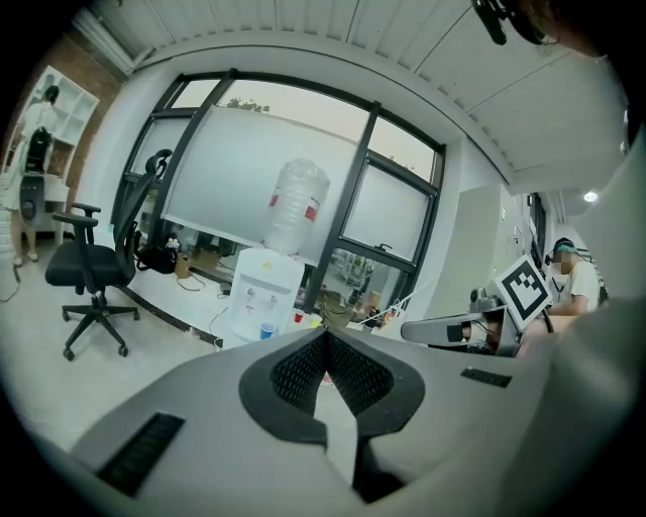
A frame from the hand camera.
The distance between the lens and the spot at [295, 180] is 0.65 m.
Relative to the camera, the spot at [217, 140] sits at a depth of 1.08 m.
Measured from the camera, the farther of the spot at [412, 127] and the spot at [252, 328] is the spot at [412, 127].
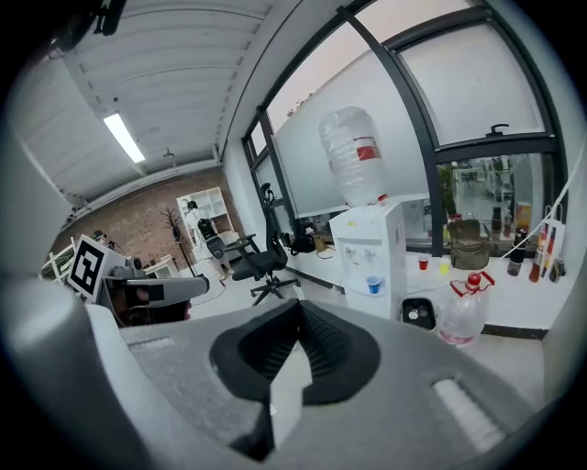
The distance between the lens and the spot at [273, 245] is 1.35 m.
Relative to the camera, the spot at [171, 285] sits at a depth of 0.12 m.
Measured from the camera, the farther of the spot at [333, 259] and the spot at [305, 227] is the spot at [305, 227].
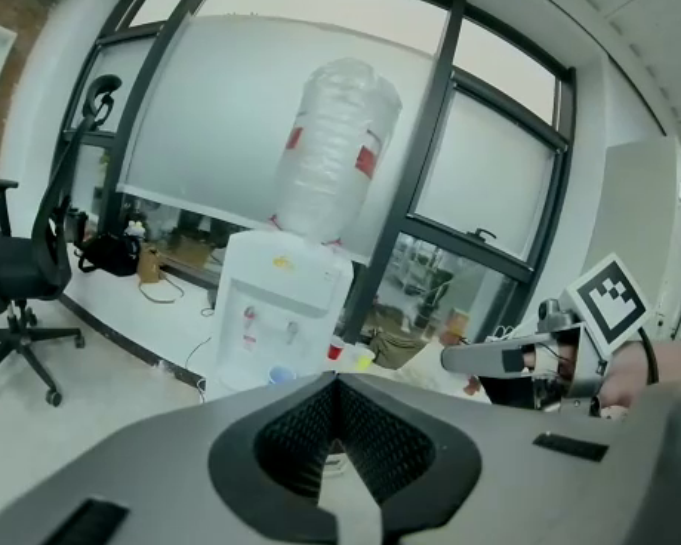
The distance between the lens and the spot at [342, 147] is 0.47 m.
Relative to the camera, the spot at [441, 225] sits at a depth of 1.04 m.
Measured from the camera, the farther of the spot at [273, 375] and the spot at [433, 237] is the spot at [433, 237].
